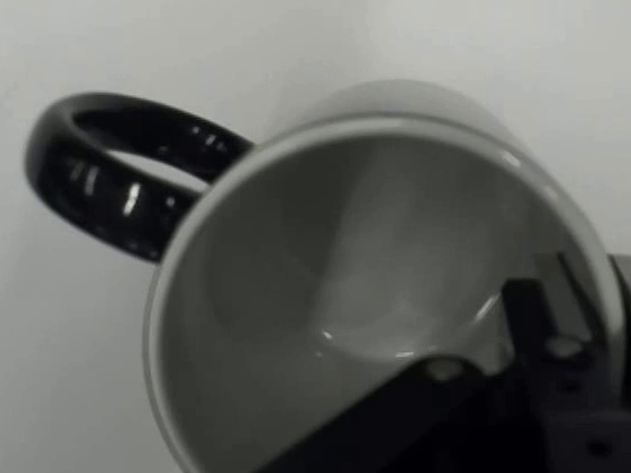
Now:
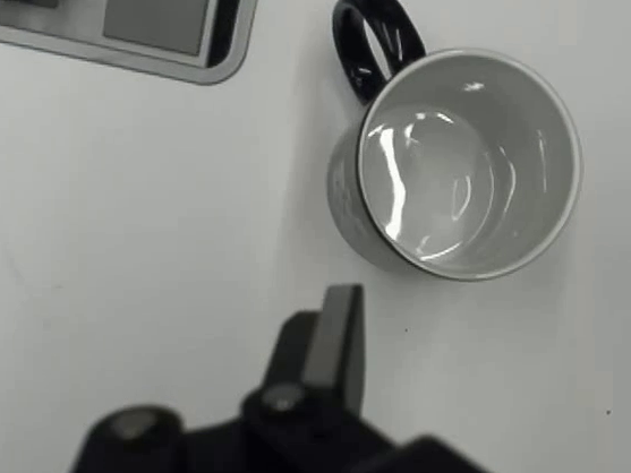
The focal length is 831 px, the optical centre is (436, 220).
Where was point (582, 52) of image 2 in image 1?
out of view
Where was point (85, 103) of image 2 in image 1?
out of view
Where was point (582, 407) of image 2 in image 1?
out of view
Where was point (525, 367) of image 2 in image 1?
out of view
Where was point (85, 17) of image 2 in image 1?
out of view
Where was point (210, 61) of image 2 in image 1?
out of view
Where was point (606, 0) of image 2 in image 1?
out of view
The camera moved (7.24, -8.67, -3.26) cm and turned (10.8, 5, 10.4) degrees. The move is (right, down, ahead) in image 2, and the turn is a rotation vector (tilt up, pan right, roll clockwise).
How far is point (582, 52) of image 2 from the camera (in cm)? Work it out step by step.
Match in image 1: out of view, so can't triangulate
Depth by eye ≈ 40.7 cm
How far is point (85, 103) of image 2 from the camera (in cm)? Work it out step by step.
Match in image 1: out of view, so can't triangulate
Depth by eye ≈ 35.6 cm
